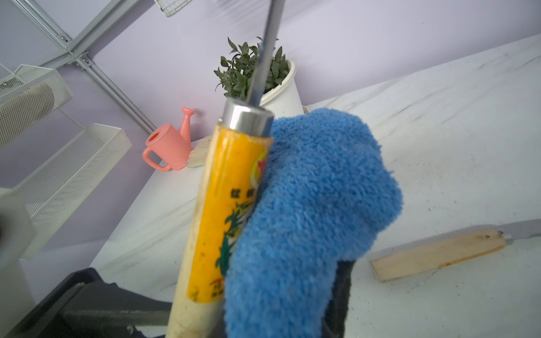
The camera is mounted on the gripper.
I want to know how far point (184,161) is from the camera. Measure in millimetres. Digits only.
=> 626
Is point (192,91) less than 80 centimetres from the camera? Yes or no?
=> yes
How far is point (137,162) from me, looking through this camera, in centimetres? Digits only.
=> 71.2
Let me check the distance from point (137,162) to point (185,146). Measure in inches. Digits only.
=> 9.4
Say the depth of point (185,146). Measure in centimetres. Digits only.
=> 62.5
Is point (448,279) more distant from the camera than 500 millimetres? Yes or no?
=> no
